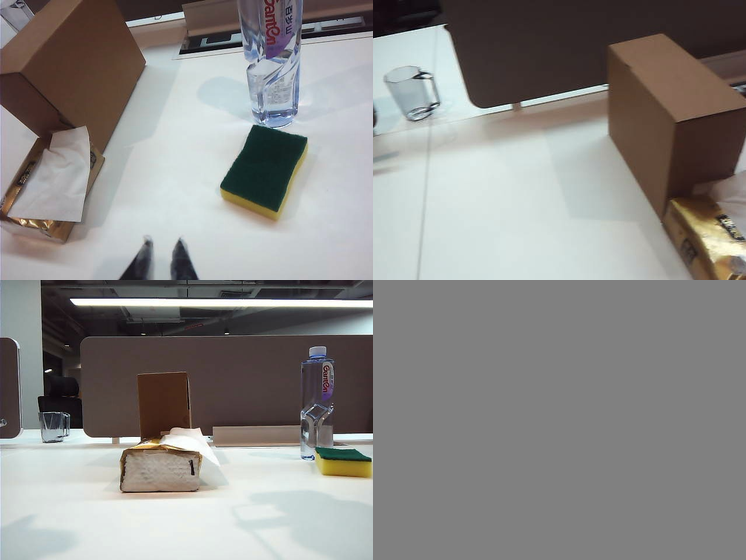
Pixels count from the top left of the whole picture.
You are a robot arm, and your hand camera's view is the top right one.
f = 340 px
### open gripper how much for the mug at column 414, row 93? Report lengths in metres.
0.10 metres

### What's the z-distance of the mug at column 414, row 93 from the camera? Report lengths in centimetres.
75 centimetres

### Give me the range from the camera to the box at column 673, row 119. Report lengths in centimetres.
38 centimetres

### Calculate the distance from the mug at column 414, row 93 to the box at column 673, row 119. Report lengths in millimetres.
571 millimetres

